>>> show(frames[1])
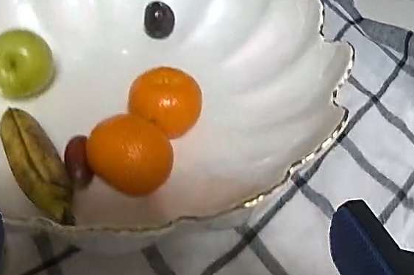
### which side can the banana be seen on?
left

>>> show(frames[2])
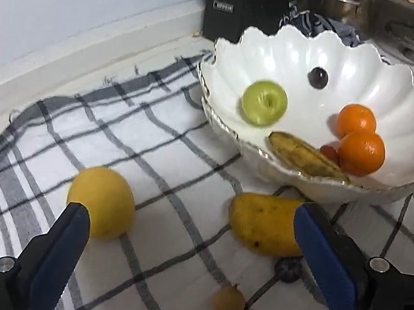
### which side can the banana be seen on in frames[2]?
right

